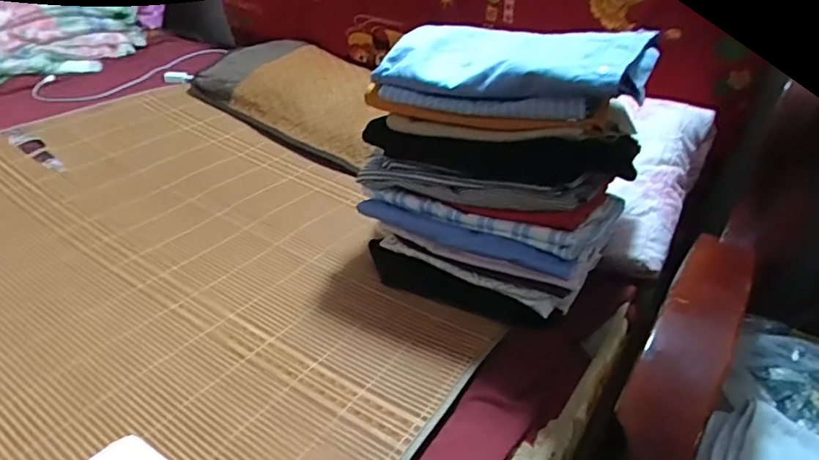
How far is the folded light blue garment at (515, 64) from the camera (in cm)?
65.2
